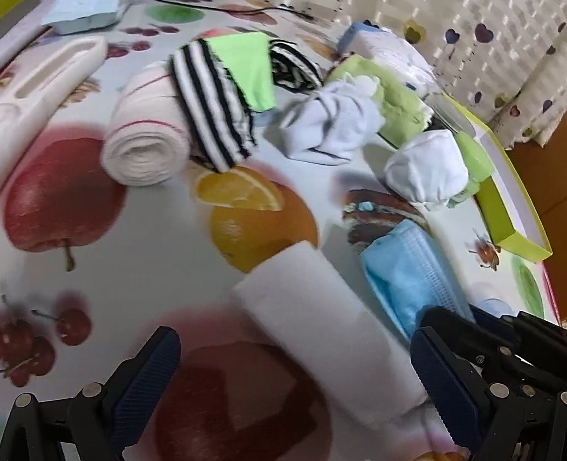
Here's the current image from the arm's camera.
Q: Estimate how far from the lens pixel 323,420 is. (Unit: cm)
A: About 11 centimeters.
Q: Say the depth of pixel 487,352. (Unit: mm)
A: About 99 millimeters.
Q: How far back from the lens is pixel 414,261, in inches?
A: About 5 inches.
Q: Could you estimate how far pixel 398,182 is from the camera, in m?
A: About 0.21 meters.
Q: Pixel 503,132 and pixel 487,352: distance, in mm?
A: About 1113 millimeters.
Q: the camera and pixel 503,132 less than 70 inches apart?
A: Yes.
